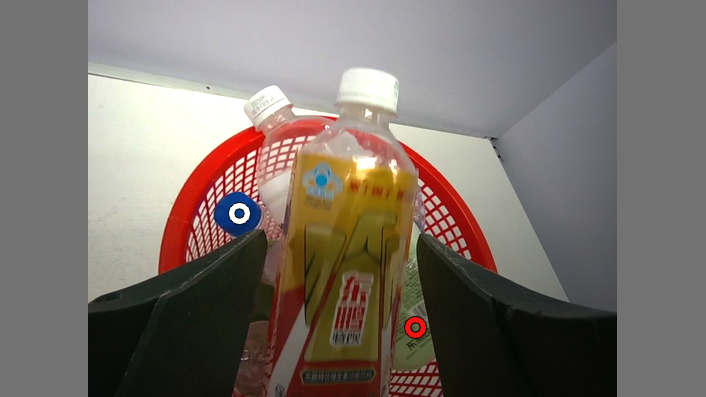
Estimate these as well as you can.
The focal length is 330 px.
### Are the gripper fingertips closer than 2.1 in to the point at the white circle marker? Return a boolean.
false

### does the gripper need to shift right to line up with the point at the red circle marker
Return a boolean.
true

